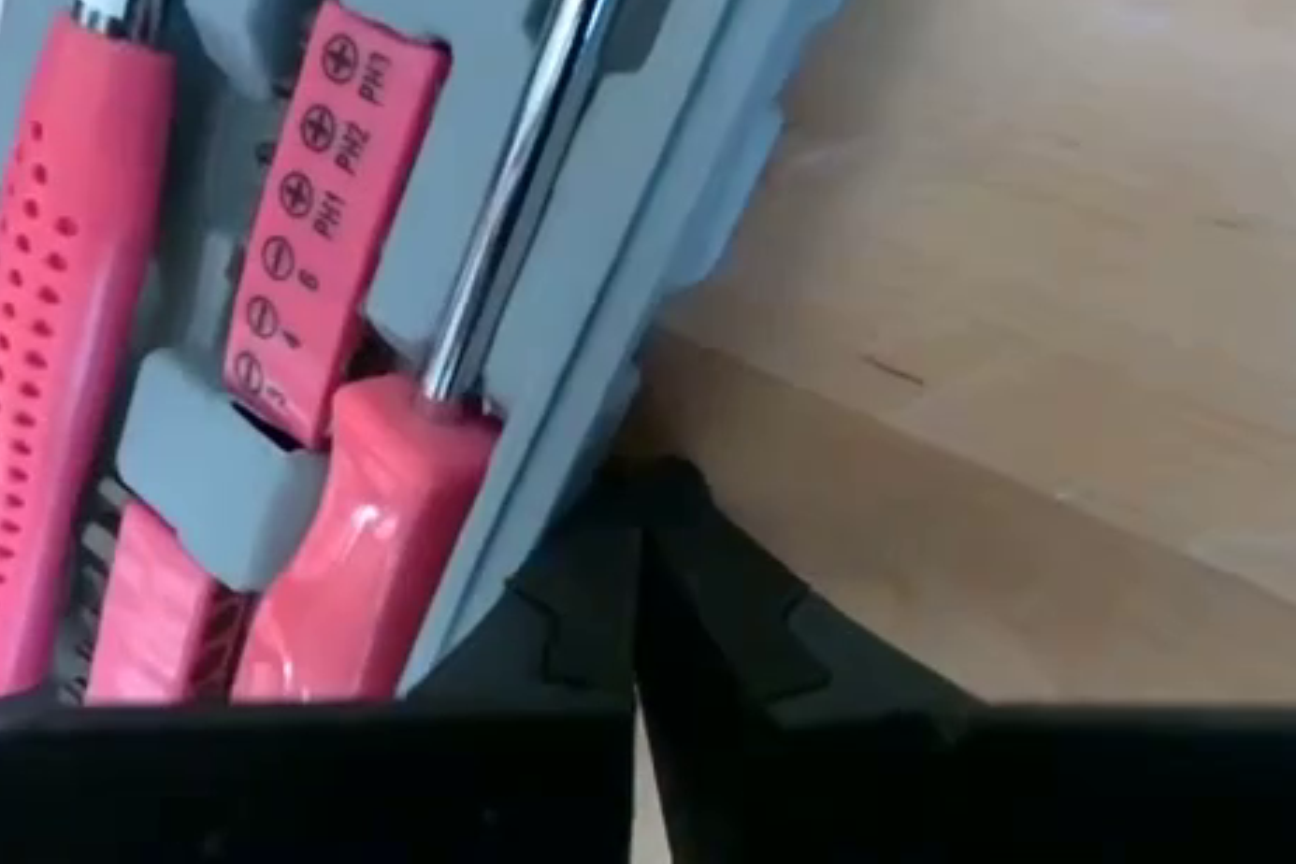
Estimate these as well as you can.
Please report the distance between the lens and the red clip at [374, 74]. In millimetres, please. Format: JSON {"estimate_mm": 87}
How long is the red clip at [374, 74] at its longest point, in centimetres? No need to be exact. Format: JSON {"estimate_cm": 4}
